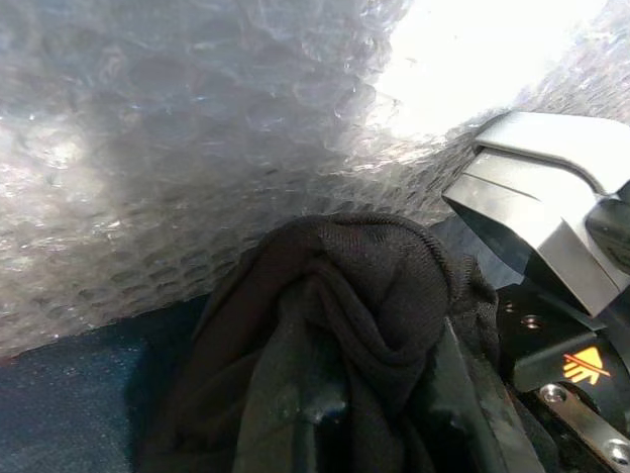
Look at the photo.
1. Distance of the bunched black knit cloth at 348,308 from camera < 40mm?
No.
2. Which is further off, pixel 80,324 or pixel 199,202?
Pixel 80,324.
3. how far away is pixel 283,354 from the bunched black knit cloth at 348,308
Roughly is fine.
12mm.
4. Can you tell how far pixel 283,354 is from the camera? Roughly is fine.
64mm.
5. Pixel 199,202 and pixel 138,209: distance? Roughly is fine.
12mm.
6. Find the depth of pixel 122,192. Roughly is fine.
78mm.
